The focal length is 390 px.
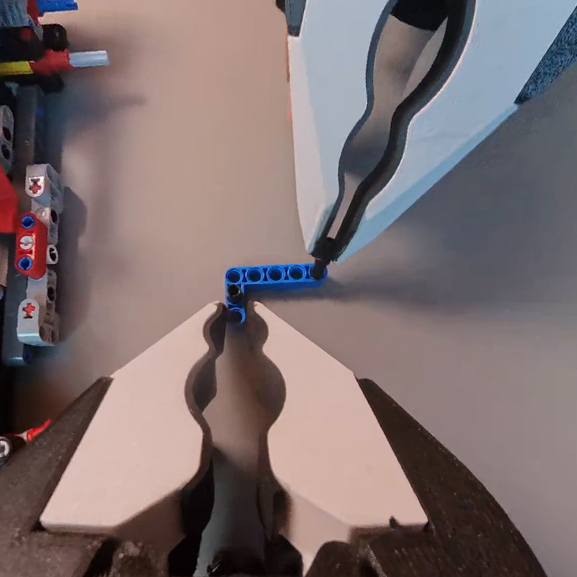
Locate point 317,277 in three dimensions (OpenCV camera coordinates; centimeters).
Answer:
(1.0, -0.3, 15.4)

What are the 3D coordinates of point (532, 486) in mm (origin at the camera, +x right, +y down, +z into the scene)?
(87, 73, 145)

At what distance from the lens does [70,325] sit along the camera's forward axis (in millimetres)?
147

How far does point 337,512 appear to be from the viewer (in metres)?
0.063

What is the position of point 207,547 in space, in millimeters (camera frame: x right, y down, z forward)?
(-29, 94, 127)

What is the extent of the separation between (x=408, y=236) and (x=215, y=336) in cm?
9.4

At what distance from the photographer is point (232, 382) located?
0.481 ft

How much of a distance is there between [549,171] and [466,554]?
17.1cm

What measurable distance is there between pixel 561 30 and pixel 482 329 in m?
0.092

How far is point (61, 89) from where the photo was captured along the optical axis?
0.175 metres

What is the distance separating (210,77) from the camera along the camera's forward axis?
0.187m

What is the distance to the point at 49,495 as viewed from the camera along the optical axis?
2.31 inches

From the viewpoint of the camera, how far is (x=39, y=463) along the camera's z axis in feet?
0.211

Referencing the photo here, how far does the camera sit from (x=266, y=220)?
6.63 inches

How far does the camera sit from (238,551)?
0.127 meters

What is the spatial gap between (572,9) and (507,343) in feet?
0.331
